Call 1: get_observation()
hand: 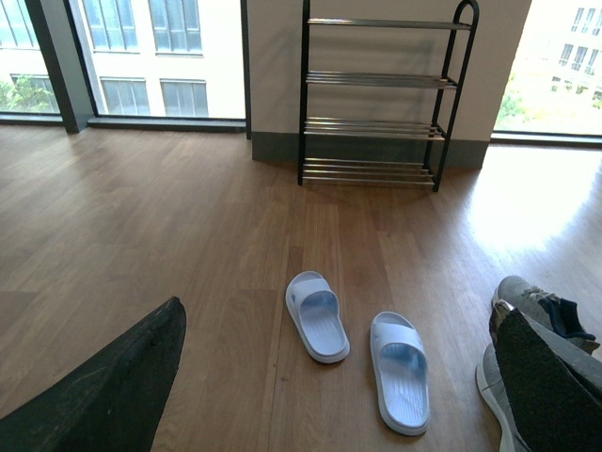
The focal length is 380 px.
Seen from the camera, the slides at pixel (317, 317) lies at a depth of 76.1 cm.
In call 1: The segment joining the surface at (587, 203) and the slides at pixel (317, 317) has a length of 109.7 cm.
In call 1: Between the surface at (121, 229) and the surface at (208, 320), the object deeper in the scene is the surface at (121, 229).
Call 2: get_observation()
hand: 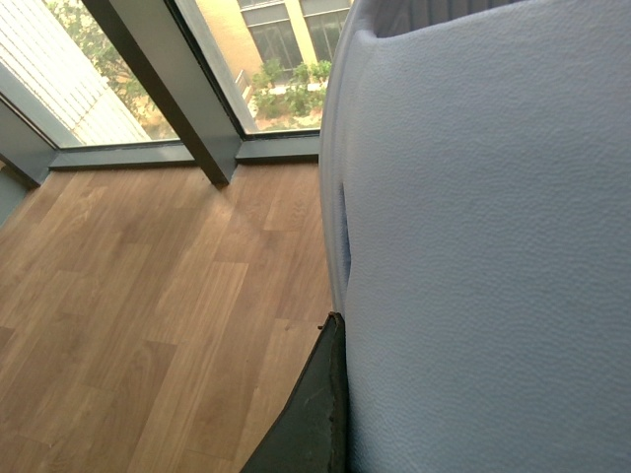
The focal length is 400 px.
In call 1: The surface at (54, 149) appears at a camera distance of 160.3 cm.
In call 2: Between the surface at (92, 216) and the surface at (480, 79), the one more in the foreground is the surface at (480, 79).
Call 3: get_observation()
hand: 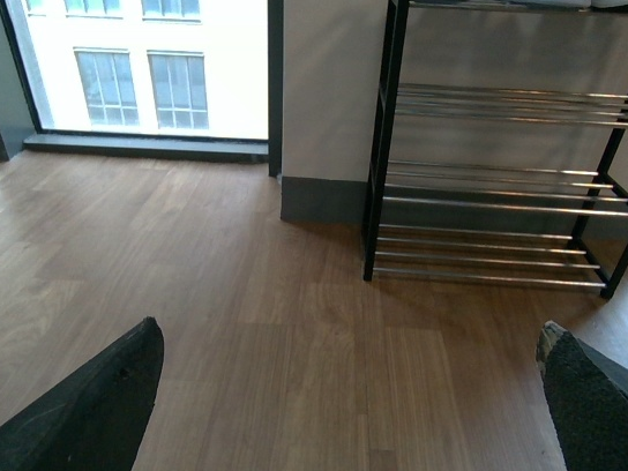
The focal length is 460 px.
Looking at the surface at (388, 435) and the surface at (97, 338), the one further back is the surface at (97, 338).
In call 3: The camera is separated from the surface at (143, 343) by 8.8 cm.
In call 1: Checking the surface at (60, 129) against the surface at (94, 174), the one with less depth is the surface at (94, 174).
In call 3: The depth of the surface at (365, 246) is 104.8 cm.
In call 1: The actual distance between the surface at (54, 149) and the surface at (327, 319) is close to 149.8 cm.
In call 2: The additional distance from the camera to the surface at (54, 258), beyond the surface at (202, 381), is 39.0 cm.
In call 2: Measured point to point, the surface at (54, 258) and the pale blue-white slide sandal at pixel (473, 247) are 141.7 cm apart.
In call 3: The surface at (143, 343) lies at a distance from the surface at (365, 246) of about 97.1 cm.
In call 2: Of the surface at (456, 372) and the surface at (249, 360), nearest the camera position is the surface at (456, 372).
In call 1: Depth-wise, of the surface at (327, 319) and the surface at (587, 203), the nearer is the surface at (327, 319).
